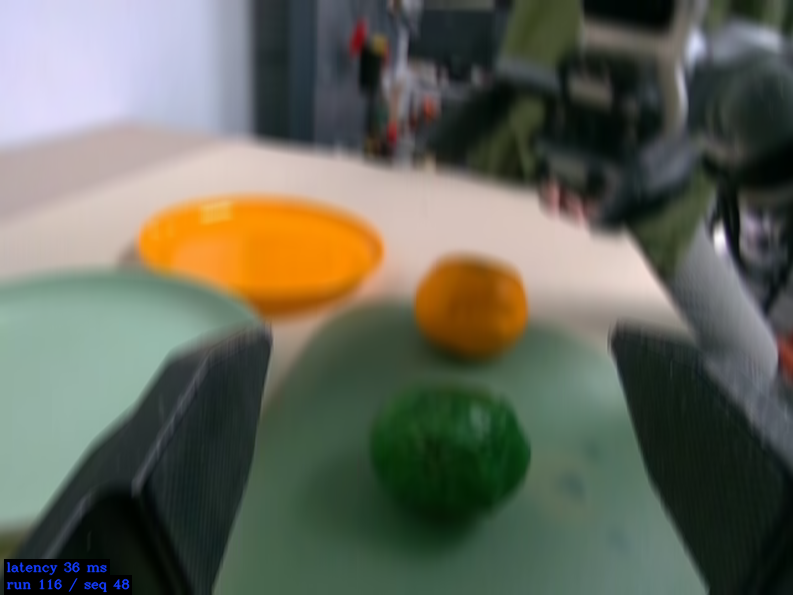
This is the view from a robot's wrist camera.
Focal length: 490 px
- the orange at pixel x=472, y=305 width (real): 2.8 inches
